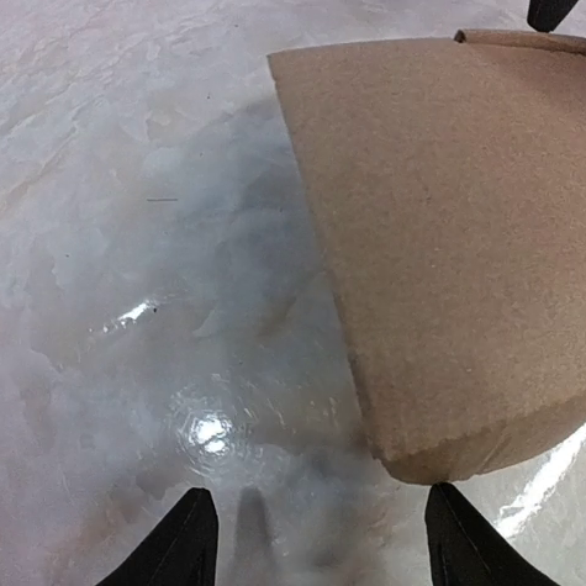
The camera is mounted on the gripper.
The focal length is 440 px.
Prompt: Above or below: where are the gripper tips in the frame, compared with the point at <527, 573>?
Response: above

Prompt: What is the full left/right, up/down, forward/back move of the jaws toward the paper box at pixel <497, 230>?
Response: 3.7 cm right, then 6.1 cm up, then 1.8 cm forward

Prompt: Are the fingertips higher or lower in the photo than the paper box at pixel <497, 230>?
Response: lower

